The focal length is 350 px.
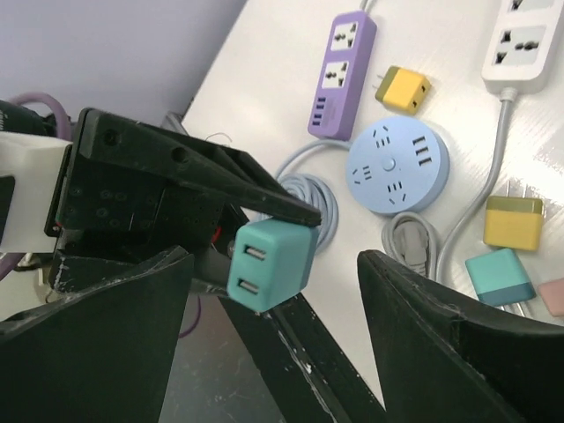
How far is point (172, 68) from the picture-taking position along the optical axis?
0.682m

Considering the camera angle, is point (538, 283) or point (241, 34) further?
point (241, 34)

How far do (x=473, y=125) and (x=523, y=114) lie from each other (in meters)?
0.042

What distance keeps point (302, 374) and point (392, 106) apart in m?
0.349

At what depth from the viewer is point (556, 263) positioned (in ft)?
0.962

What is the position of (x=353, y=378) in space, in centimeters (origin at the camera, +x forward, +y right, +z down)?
(40.2, 8.7, 19.8)

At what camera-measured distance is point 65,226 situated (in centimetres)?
16.9

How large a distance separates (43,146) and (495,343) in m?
0.195

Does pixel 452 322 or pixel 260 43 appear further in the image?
pixel 260 43

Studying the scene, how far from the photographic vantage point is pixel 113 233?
0.191 metres

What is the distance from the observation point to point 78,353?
0.066 m

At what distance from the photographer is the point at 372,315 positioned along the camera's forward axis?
0.126m

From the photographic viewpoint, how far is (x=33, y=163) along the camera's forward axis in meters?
0.165

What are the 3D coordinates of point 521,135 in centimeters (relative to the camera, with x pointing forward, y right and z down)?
(32.2, 22.7, -6.9)

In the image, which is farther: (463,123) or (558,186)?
(463,123)

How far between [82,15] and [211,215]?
51.9 cm

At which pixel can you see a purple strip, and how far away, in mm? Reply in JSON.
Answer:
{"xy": [342, 70], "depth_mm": 427}

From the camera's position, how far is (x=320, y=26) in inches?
19.66

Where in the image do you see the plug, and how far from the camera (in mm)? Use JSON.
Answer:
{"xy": [269, 264], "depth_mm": 162}
